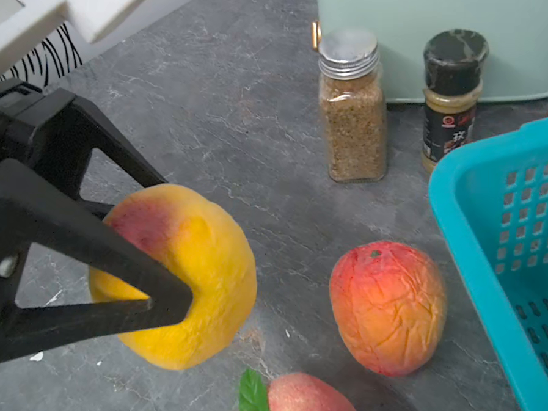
Input: Is point [39, 410] nearer the camera than the grey table at [209, 91], or is it the reverse?
(a) the grey table at [209, 91]
(b) point [39, 410]
Output: b
Input: Between point [181, 69] and point [188, 399], which is at greater depth?
(a) point [181, 69]
(b) point [188, 399]
Output: a
Input: Along the viewing direction, how far away is point [201, 316]?
(a) 171 mm
(b) 242 mm
Output: a
Input: Depth reading at point [193, 242]?
(a) 296 mm
(b) 96 mm
(c) 55 mm
(d) 169 mm
Output: d
Input: is point [391, 146] behind point [31, 380] depth-wise
(a) Yes
(b) No
Output: a
Input: Distance from the grey table at [209, 91] to point [391, 146]?
(a) 231 mm
(b) 130 mm
Output: a
